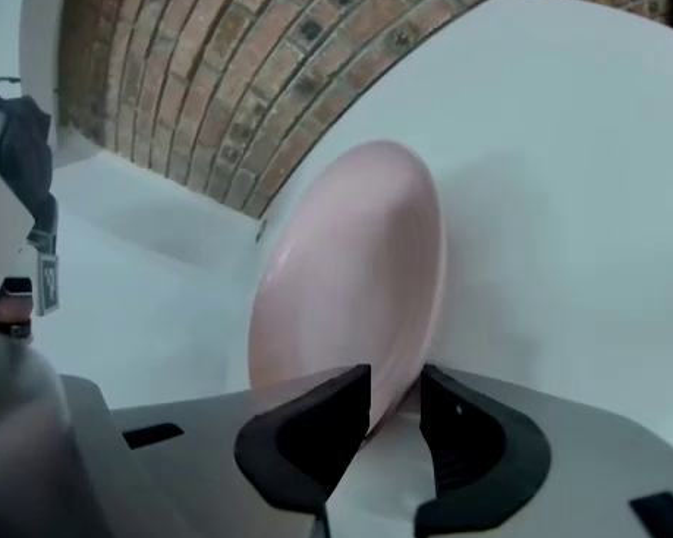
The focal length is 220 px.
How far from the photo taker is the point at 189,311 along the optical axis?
539mm

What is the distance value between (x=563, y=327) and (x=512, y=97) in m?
0.172

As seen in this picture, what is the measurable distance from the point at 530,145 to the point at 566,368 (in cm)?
13.0

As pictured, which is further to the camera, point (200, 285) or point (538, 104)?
point (200, 285)

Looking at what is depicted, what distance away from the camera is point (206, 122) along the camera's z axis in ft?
1.369

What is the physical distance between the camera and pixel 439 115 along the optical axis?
0.172m

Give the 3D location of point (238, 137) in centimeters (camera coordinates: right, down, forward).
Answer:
(-22.9, -28.5, 44.9)

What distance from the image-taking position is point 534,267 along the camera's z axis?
0.081 metres

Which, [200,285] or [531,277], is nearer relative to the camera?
[531,277]

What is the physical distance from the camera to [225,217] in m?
0.640

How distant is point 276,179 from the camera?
1.805ft

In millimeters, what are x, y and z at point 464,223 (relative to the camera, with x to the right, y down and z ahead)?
(80, -29, 123)

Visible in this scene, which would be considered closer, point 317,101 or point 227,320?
point 317,101

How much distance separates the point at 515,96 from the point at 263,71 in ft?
1.360

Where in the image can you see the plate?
(349, 276)

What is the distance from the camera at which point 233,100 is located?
37.6 centimetres

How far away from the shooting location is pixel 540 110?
0.088 metres

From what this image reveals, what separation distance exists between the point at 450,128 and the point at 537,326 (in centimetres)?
17.2
